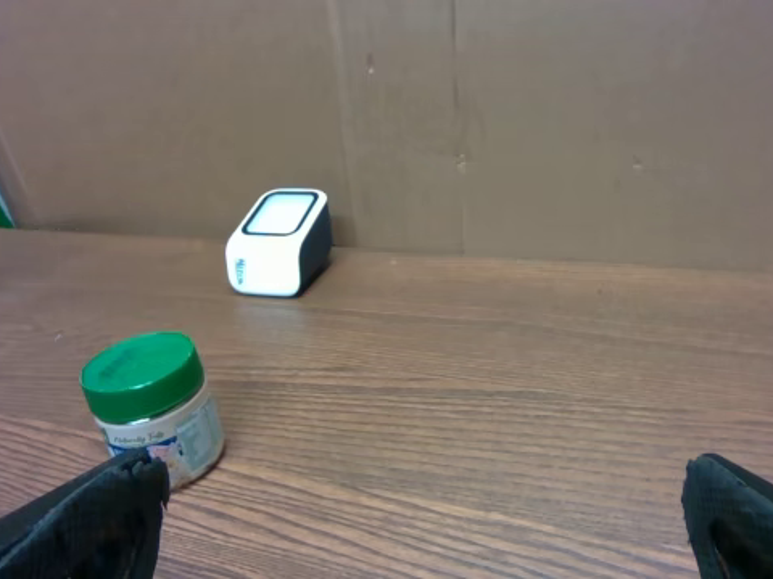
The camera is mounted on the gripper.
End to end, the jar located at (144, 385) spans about 10.0 centimeters.
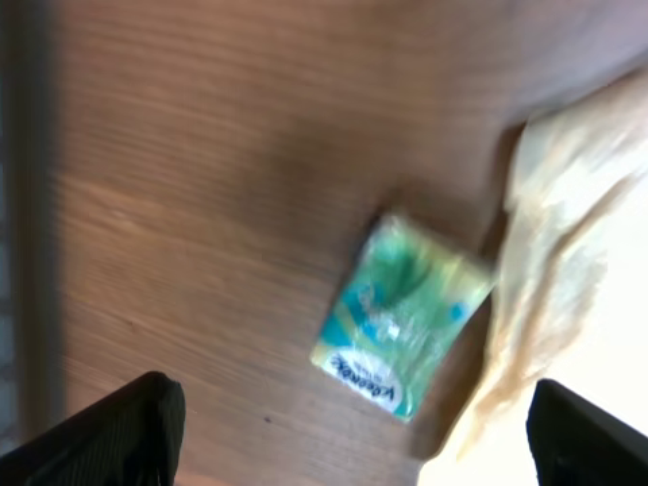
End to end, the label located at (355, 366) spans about 3.3 centimeters.
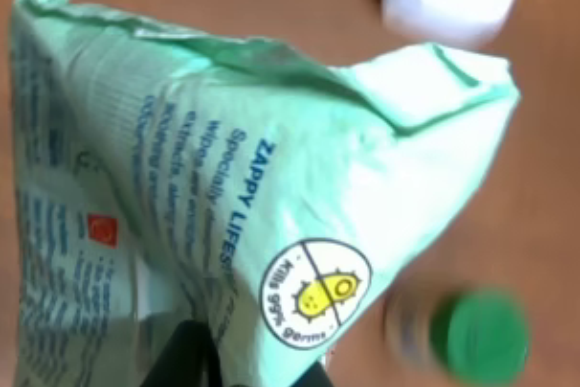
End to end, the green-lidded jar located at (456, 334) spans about 9.8 centimeters.
